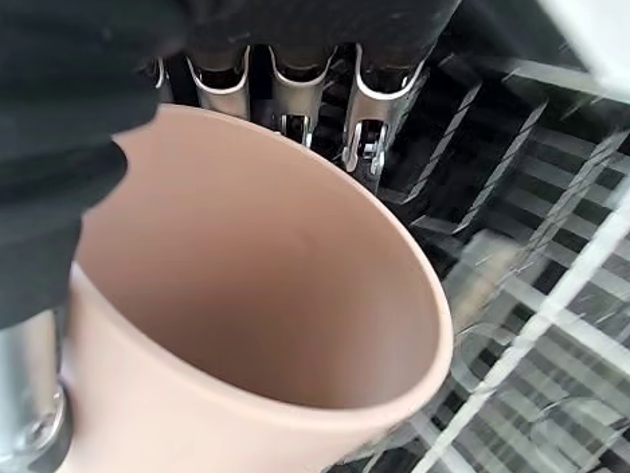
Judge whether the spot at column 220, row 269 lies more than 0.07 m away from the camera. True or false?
true

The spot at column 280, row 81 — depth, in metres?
The camera is 0.133 m from the spot at column 280, row 81.

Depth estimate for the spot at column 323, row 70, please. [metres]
The spot at column 323, row 70 sits about 0.135 m away.

